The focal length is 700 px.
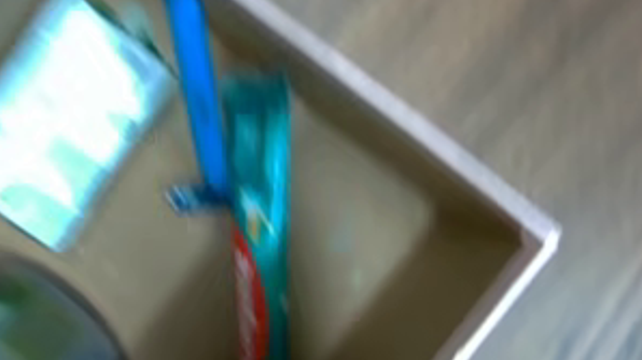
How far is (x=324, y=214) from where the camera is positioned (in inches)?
12.03

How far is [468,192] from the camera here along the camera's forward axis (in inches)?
8.86

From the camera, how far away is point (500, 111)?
1.032 ft

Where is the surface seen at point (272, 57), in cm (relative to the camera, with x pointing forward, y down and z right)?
(24.3, -4.2, -1.7)

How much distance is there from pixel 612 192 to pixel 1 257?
0.878ft

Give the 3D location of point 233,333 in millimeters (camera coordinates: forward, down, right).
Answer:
(303, 67, -39)

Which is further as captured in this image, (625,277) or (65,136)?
(625,277)

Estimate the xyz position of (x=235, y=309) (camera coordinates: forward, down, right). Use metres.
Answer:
(0.303, 0.057, -0.038)

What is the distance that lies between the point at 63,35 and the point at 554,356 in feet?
0.823

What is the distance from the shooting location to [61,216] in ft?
0.874

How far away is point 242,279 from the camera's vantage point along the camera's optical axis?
0.282 m

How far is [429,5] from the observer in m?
0.308

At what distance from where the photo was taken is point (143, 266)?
0.297m

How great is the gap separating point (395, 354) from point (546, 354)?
10.8 centimetres

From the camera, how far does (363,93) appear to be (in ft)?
0.672

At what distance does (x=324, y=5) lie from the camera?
30.2 centimetres

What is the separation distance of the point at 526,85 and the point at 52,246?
209 millimetres

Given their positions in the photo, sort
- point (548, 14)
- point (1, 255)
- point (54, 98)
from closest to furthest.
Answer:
1. point (54, 98)
2. point (1, 255)
3. point (548, 14)

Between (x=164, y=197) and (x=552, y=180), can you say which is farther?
(x=552, y=180)

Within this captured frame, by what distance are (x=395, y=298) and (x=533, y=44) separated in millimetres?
122

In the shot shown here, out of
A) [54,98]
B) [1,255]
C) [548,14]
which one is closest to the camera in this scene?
[54,98]

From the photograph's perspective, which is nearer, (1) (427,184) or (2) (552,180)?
(1) (427,184)

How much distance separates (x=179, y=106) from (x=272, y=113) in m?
0.047
